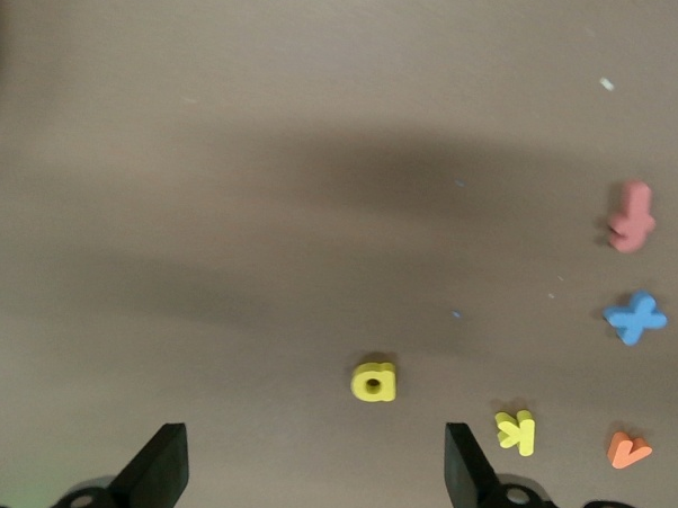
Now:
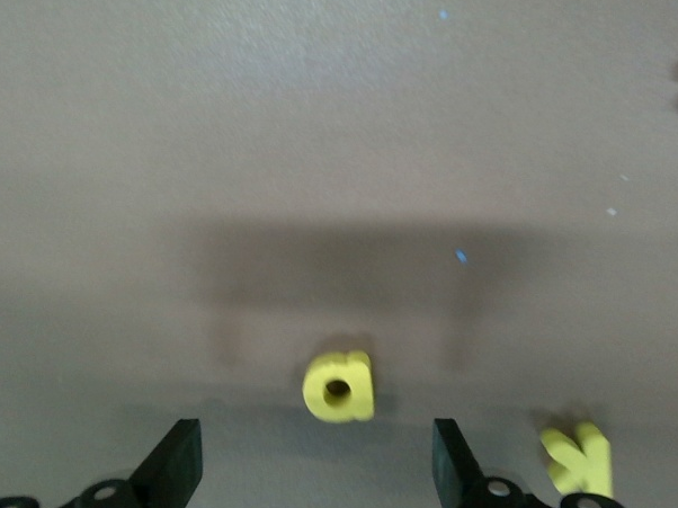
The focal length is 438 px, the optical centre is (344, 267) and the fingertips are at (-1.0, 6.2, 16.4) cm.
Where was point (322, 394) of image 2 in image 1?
[363, 386]
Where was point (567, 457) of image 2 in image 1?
[508, 428]
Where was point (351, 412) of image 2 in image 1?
[381, 397]
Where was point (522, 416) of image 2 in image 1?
[485, 403]
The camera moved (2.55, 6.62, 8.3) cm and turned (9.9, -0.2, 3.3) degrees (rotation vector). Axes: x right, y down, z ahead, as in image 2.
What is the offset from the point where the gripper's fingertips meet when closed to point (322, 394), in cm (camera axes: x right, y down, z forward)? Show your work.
Same point in image 1: (363, 386)
Lens distortion: small
With the camera's turn undone = (363, 386) rotated by (-9.9, 0.2, -3.3) degrees = (375, 471)
Disparity in y = 471 - 394 = 77 px
Pixels from centre = 471 - 267 = 204 px
Depth = (focal length · move down - pixels from centre · move ahead) / disparity = (438 · 6.62 - 204 · 8.3) / 77 = (2899.56 - 1693.2) / 77 = 1206.36 / 77 = 15.7 cm
Right of the camera = (x - centre x) · depth / focal length = (322 - 344) · 15.7 / 438 = -0.8 cm
Down from the camera = (y - centre y) · depth / focal length = (394 - 267) · 15.7 / 438 = 4.6 cm
From the fingertips = (right, down, depth) - fingertips = (-0.8, 4.6, 15.7) - (-1.0, 6.2, 16.4) = (0.2, -1.6, -0.7) cm
Would the fingertips close on that exact spot? maybe
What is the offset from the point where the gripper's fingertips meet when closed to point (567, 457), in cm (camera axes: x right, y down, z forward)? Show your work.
Same point in image 1: (508, 428)
Lens distortion: small
With the camera's turn undone = (508, 428) rotated by (-9.9, 0.2, -3.3) degrees = (535, 510)
Disparity in y = 510 - 457 = 53 px
Pixels from centre = 510 - 267 = 243 px
Depth = (focal length · move down - pixels from centre · move ahead) / disparity = (438 · 6.62 - 243 · 8.3) / 53 = (2899.56 - 2016.9) / 53 = 882.66 / 53 = 16.7 cm
Right of the camera = (x - centre x) · depth / focal length = (567 - 344) · 16.7 / 438 = 8.5 cm
Down from the camera = (y - centre y) · depth / focal length = (457 - 267) · 16.7 / 438 = 7.2 cm
From the fingertips = (right, down, depth) - fingertips = (8.5, 7.2, 16.7) - (-1.0, 6.2, 16.4) = (9.5, 1.0, 0.3) cm
Would the fingertips close on that exact spot? no
